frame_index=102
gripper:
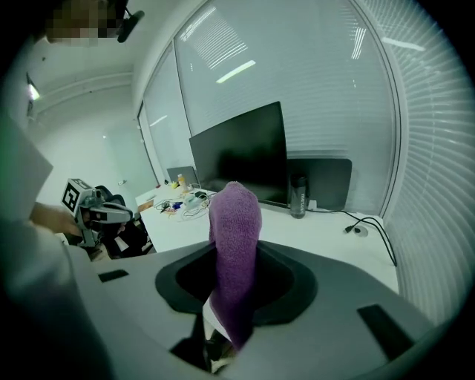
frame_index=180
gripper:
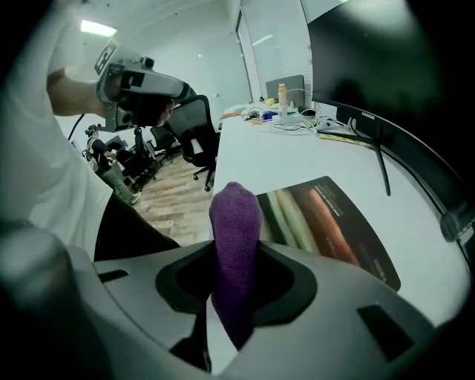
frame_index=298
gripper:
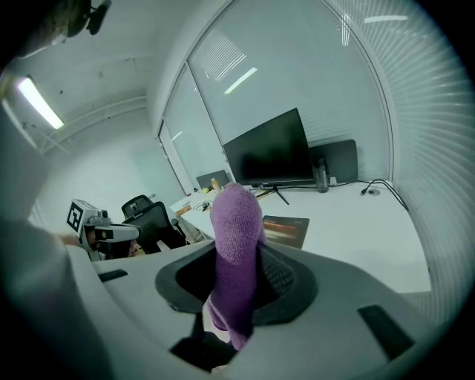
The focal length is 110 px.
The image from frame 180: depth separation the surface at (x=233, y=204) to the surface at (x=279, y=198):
0.093 m
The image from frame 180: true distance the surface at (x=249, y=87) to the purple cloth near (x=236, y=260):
2.868 m
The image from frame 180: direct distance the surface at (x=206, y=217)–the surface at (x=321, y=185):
1.076 m
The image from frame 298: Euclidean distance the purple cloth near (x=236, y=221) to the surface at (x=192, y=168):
1.912 m
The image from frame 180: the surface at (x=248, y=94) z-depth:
2.067 m
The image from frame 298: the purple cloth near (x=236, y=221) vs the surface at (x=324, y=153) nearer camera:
the purple cloth near (x=236, y=221)
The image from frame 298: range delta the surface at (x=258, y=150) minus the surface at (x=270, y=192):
-0.153 m
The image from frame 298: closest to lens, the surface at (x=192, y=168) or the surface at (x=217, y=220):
the surface at (x=217, y=220)
